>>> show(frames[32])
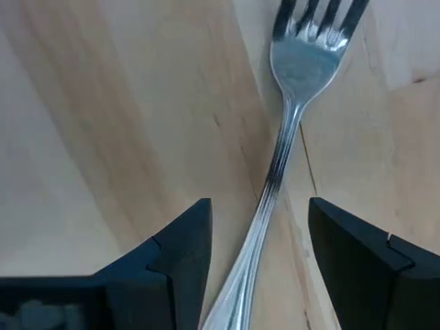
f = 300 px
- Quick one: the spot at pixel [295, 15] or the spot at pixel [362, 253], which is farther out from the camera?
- the spot at pixel [295, 15]
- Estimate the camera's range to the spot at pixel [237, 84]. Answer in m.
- 0.111 metres
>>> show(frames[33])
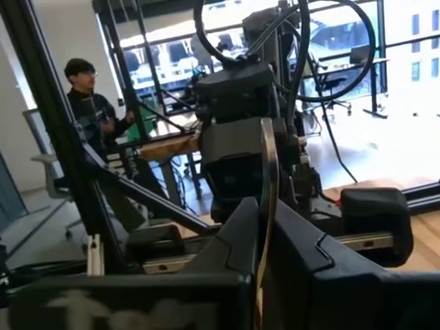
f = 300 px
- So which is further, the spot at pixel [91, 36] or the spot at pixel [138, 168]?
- the spot at pixel [91, 36]
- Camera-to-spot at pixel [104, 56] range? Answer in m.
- 3.499 metres
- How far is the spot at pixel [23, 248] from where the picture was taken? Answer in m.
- 2.594 metres
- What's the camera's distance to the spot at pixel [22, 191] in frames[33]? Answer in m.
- 3.467 metres
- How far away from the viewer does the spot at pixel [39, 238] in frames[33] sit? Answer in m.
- 2.717 metres
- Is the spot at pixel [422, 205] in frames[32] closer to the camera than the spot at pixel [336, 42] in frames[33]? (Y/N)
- Y
